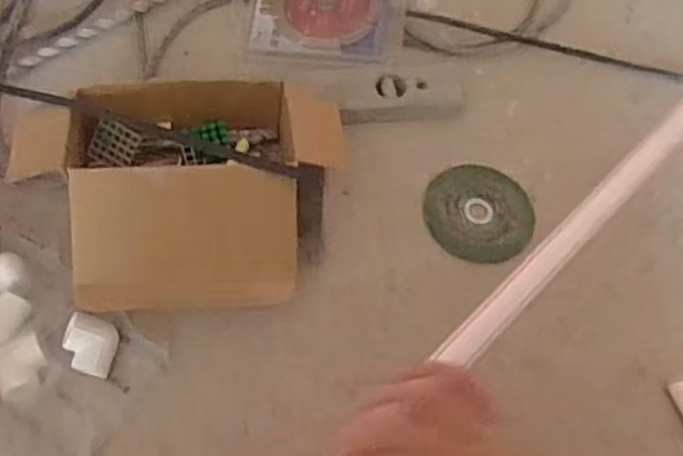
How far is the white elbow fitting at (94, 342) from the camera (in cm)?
57.7
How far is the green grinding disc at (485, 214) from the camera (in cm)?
64.5
